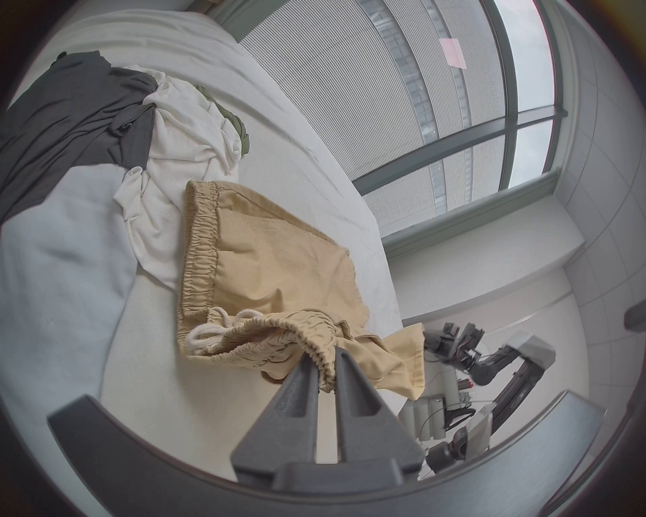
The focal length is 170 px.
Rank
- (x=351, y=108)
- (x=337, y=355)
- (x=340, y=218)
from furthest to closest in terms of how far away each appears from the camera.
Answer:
(x=351, y=108)
(x=340, y=218)
(x=337, y=355)

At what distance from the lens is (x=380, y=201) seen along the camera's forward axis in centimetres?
150.2

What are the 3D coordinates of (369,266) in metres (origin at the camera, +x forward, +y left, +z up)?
(0.772, -0.216, -0.035)

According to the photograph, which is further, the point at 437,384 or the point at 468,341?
the point at 437,384

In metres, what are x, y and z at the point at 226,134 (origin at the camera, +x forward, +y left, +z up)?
(0.206, 0.144, 0.187)

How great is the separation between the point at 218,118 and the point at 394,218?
1752mm

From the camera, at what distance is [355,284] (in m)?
0.52

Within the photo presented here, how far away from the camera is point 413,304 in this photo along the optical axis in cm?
179.0

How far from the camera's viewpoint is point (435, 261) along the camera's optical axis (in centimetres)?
179.9

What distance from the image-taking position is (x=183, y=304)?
131 mm

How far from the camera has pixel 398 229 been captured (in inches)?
71.85

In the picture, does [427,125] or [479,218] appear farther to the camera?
[479,218]

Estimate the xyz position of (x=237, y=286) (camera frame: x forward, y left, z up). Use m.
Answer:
(0.165, 0.086, -0.028)

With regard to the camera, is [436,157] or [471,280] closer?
[436,157]

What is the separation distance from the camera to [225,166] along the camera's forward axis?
19.5 centimetres

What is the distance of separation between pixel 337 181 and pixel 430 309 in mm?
1686

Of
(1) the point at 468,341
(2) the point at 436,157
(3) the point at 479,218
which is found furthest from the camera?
(3) the point at 479,218

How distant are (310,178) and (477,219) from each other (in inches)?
80.17

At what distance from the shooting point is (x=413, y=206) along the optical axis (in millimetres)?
1549

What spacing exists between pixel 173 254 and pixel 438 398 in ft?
8.83

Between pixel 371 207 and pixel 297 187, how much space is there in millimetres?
1283

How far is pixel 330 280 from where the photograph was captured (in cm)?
36.9

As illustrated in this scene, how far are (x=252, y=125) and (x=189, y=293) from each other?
40.5cm
